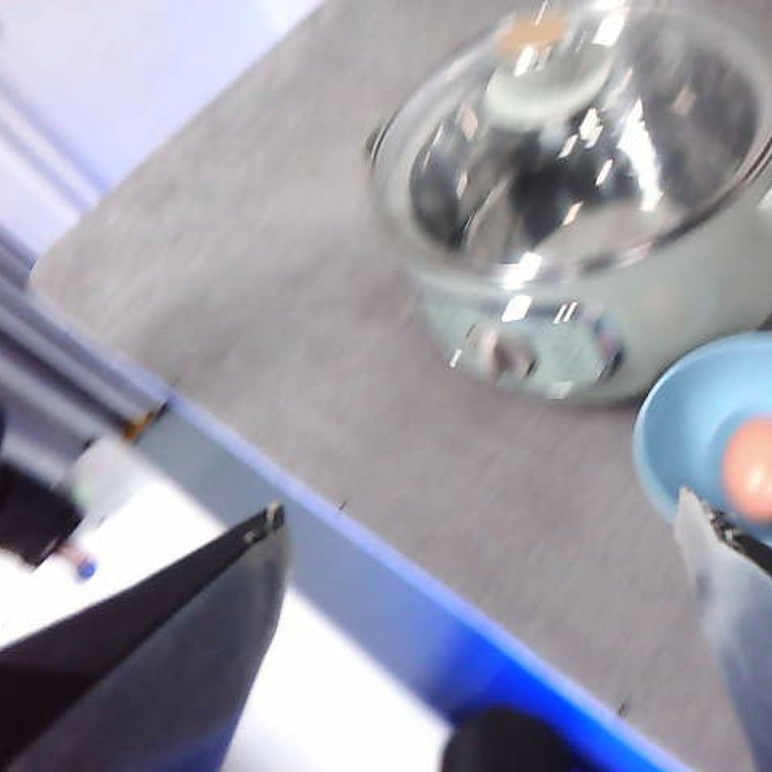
how far the egg from gripper fingers
In centimetres, please.
Answer:
Right now, the egg is 26.7 cm from the gripper tips.
How far into the scene is the steamer, counting from the camera? In centimetres, please.
Answer:
From the look of it, the steamer is 50.1 cm from the camera.
Before grasping the steamer, what lateral and vertical alignment move is needed? In centimetres, please.
Answer:
The sideways and vertical offset from the gripper's axis to the steamer is 8.2 cm to the right and 1.3 cm up.
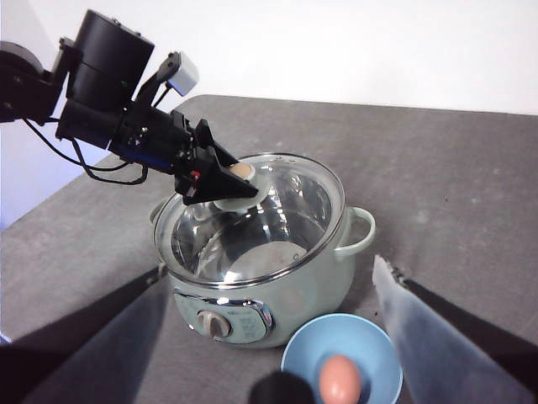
how far the steamer from gripper fingers
In centimetres, please.
Answer:
Right now, the steamer is 28.1 cm from the gripper tips.
How far into the scene is the blue plate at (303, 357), counting from the camera? In centimetres, please.
Answer:
From the look of it, the blue plate is 41.6 cm from the camera.
Before grasping the blue plate, what lateral and vertical alignment move is needed? In centimetres, please.
Answer:
The sideways and vertical offset from the gripper's axis to the blue plate is 3.1 cm to the right and 23.7 cm down.
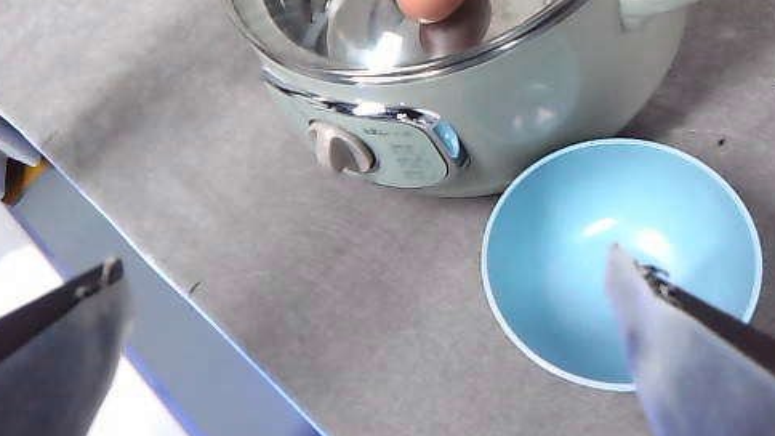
how far the steamer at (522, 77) from gripper fingers
In centimetres, please.
Answer:
Right now, the steamer is 20.6 cm from the gripper tips.
